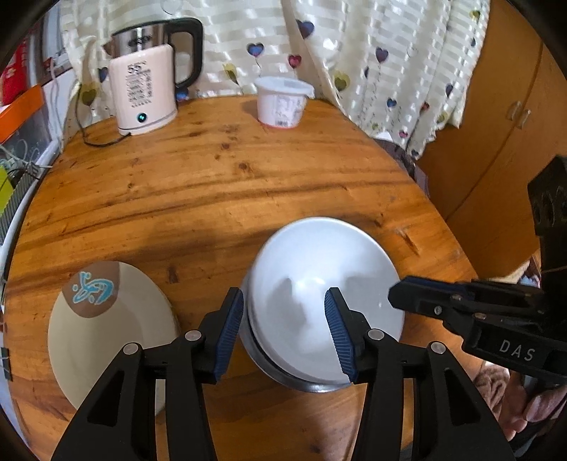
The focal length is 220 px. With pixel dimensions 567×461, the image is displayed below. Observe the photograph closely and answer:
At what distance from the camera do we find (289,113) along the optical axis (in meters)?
0.370

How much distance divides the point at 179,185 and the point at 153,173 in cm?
6.0

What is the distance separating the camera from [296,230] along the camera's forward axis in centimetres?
15.2

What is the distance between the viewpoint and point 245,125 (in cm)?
39.1

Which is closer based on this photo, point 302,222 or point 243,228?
point 302,222

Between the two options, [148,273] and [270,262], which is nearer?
[270,262]

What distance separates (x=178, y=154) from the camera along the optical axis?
0.308 meters

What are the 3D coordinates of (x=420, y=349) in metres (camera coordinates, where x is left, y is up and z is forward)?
(-0.056, -0.045, 0.066)

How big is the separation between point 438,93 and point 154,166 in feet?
3.241

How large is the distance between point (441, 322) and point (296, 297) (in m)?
0.210

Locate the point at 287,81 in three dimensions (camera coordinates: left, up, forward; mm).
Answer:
(-13, 328, 370)

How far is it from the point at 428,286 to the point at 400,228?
0.195 metres

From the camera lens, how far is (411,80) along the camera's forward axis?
0.572 meters

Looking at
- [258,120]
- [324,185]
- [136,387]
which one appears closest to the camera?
[136,387]

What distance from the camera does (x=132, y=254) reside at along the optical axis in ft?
0.656

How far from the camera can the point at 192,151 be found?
1.036 feet

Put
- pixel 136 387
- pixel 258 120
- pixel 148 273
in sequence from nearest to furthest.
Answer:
pixel 136 387 < pixel 148 273 < pixel 258 120

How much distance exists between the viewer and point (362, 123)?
77.9 centimetres

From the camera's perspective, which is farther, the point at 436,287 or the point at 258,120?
the point at 258,120

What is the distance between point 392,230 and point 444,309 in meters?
0.202

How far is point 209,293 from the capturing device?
19.4 cm

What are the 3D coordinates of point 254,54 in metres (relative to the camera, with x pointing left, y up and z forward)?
(0.075, 0.505, 0.439)

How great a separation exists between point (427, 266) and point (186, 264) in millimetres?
305
